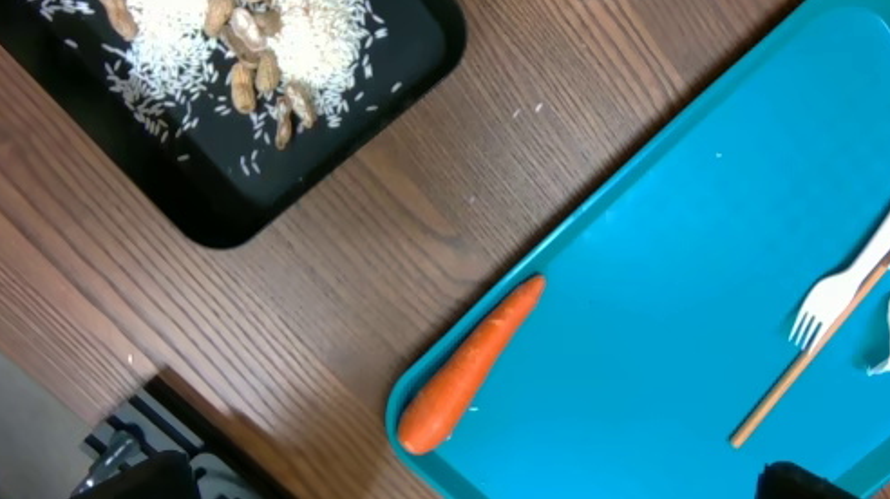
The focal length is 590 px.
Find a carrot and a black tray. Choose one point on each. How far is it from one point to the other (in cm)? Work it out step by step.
Carrot: pixel (442, 402), depth ≈ 35.9 cm
Black tray: pixel (219, 203), depth ≈ 34.2 cm
Difference across the image ≈ 17.6 cm
Depth difference = 35.9 - 34.2 = 1.7 cm
Total distance = √(difference across the image² + depth difference²) = √(17.6² + 1.7²) = 17.7 cm
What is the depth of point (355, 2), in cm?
31.2
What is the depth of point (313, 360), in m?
0.373
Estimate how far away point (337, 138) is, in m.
0.336
